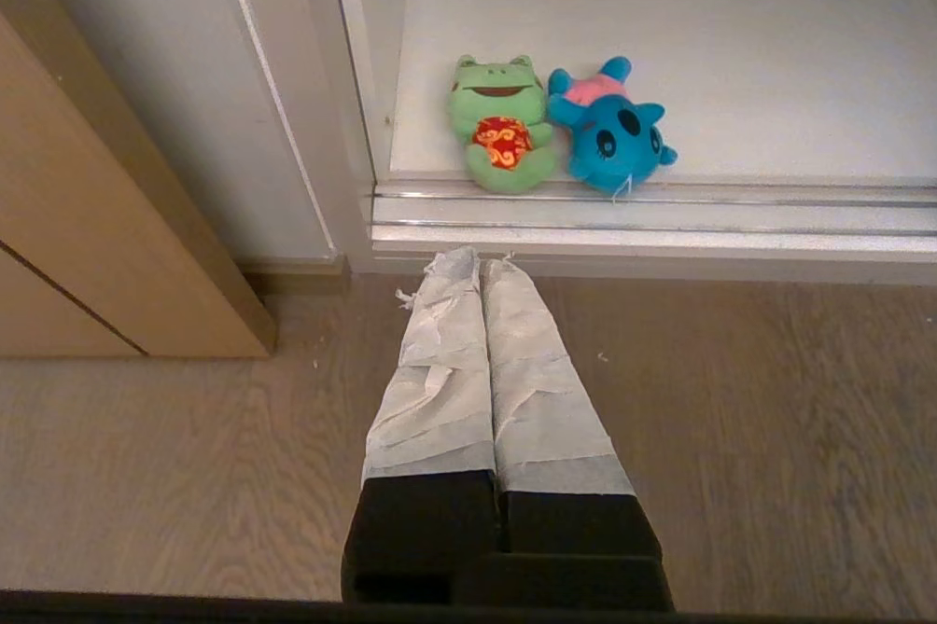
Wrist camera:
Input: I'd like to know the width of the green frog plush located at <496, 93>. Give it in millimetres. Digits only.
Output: 113
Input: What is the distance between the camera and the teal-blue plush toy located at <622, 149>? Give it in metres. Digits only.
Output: 0.686
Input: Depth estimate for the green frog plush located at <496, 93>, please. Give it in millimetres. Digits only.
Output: 736
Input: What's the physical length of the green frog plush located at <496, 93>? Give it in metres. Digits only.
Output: 0.164
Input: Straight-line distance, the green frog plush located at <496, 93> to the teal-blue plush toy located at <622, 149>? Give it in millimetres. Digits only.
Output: 165
